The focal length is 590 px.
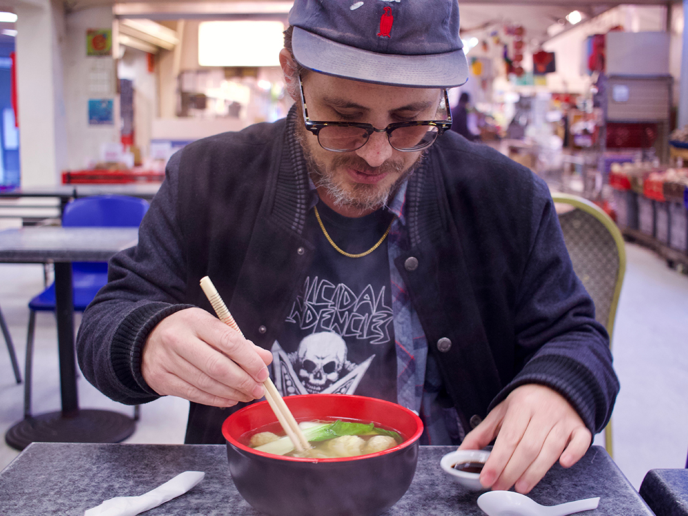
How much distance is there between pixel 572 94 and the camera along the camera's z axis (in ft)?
51.2

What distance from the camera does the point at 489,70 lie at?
31.2 ft

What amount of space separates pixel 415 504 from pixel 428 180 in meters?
0.66

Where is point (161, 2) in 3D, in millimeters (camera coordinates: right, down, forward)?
(-2229, -3116, 7252)

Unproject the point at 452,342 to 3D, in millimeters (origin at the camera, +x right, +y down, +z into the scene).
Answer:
(206, 159, 1122)

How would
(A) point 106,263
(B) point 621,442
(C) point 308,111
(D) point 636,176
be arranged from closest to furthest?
(C) point 308,111
(B) point 621,442
(A) point 106,263
(D) point 636,176

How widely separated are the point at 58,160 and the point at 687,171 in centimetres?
700

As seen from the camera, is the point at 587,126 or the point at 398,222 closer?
the point at 398,222

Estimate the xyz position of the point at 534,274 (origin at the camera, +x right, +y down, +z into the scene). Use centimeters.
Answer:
(37, 3, 116)

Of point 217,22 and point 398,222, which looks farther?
point 217,22

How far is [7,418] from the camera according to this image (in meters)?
2.87

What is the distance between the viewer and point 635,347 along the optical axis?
3.82m

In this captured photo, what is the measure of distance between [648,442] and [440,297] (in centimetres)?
207

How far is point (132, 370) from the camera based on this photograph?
0.85m

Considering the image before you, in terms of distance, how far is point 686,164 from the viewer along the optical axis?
22.6ft

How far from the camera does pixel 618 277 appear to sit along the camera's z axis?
1.77m

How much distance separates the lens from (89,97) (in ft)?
23.8

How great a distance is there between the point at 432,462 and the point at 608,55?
7.72m

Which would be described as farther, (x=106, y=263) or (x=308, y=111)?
(x=106, y=263)

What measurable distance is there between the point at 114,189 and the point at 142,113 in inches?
310

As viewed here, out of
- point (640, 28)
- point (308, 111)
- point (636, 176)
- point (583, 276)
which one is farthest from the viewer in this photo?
point (640, 28)

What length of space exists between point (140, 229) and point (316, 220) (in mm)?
356

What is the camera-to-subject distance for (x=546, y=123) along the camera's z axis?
16859mm
